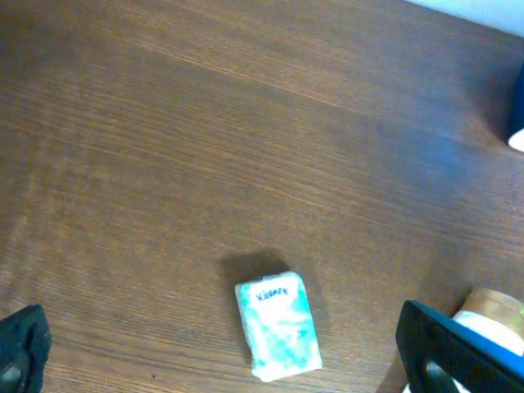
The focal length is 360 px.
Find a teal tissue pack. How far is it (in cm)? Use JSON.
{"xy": [272, 296], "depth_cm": 28.0}
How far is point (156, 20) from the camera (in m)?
0.35
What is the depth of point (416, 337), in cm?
8.4
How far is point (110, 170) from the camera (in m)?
0.31
